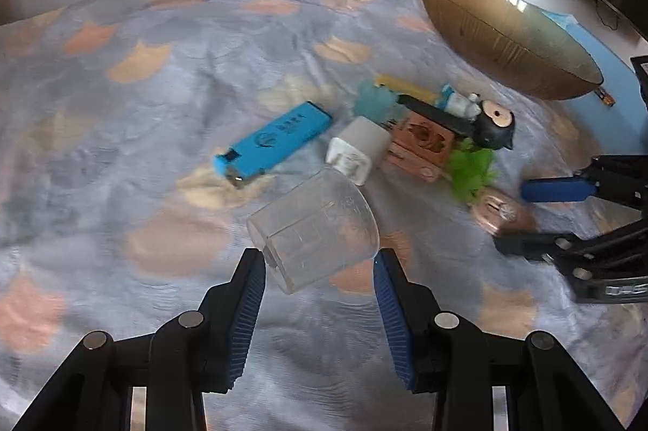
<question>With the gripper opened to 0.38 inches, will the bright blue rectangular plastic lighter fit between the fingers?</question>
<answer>no</answer>
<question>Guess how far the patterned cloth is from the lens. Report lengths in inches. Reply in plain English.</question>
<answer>About 5.9 inches from the camera.</answer>
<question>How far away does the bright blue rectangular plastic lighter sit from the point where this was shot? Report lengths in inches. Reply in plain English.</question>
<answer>It's roughly 7.7 inches from the lens.</answer>
